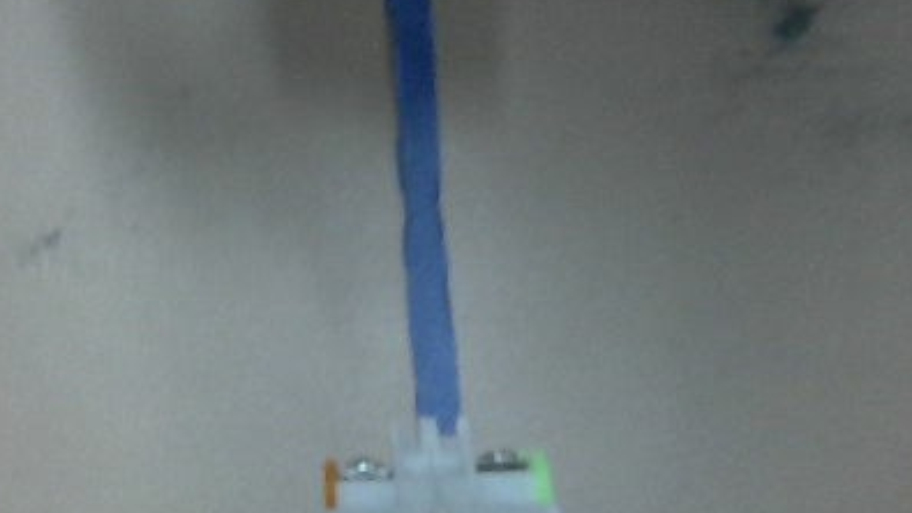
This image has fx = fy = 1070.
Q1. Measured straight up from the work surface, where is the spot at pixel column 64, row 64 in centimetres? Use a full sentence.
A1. Measured up from the work surface, the spot at pixel column 64, row 64 is at 0.0 cm.

